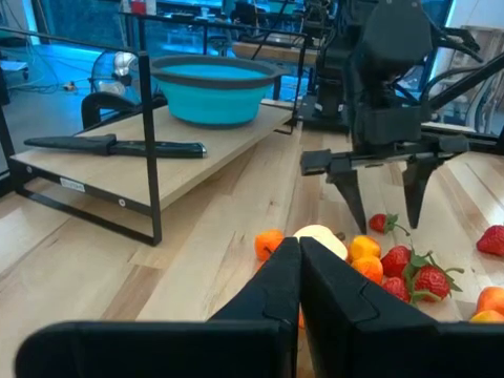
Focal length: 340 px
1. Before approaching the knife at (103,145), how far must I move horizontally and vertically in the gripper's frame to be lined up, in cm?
Left 21.2 cm and down 2.9 cm
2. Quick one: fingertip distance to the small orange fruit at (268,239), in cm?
22.0 cm
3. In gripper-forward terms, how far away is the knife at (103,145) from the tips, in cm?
30.1 cm
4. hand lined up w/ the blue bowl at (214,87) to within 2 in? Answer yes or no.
No
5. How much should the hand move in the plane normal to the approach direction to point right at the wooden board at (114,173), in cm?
Left 18.3 cm and down 5.1 cm
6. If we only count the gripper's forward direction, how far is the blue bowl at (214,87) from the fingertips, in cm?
38.4 cm
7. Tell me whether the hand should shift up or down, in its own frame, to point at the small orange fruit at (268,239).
Down
